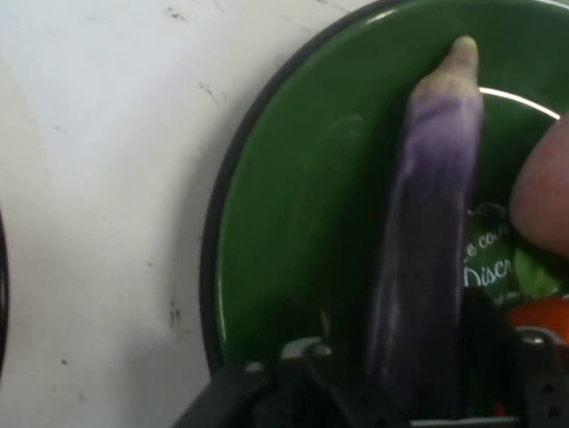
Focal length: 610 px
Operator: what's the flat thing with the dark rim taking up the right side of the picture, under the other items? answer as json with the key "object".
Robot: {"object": "green plate"}
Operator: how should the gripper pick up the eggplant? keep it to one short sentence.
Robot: close gently across its narrow sides so the skin doesn't get bruised.
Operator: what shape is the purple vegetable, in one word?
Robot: elongated
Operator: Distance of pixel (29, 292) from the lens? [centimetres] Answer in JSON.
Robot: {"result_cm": 21.2}
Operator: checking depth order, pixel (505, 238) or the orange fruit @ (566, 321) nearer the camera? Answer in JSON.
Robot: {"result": "orange fruit @ (566, 321)"}
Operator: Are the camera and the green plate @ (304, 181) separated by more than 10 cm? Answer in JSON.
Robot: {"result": true}
